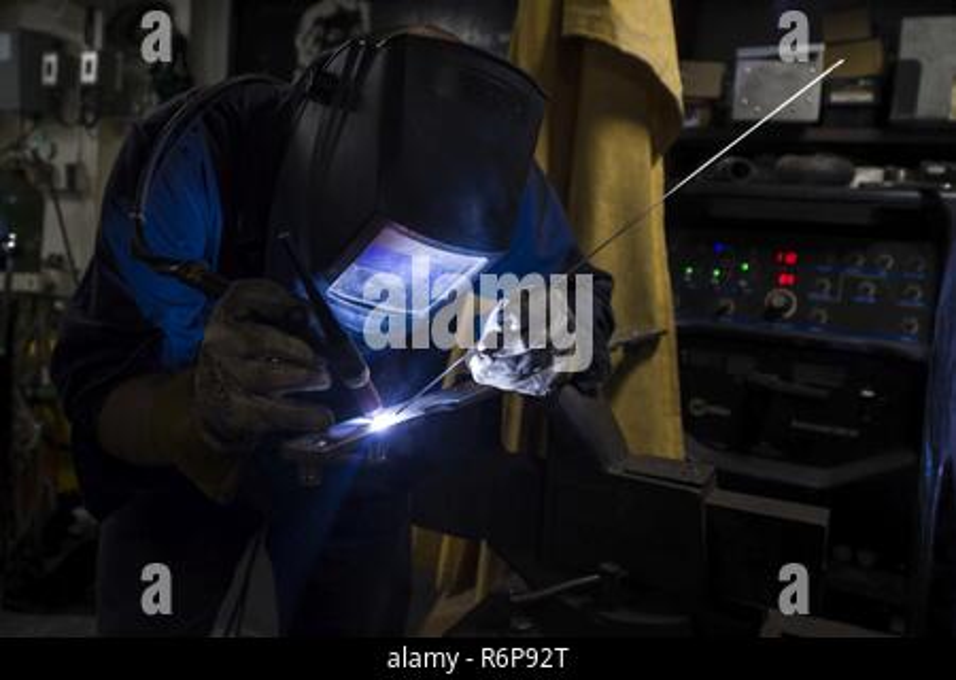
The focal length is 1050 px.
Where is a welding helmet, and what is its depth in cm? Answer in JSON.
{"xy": [404, 166], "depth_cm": 96.7}
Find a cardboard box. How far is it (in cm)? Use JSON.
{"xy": [857, 58], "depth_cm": 200.0}
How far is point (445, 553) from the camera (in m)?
1.88
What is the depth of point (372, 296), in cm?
104.3
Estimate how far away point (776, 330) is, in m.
1.89
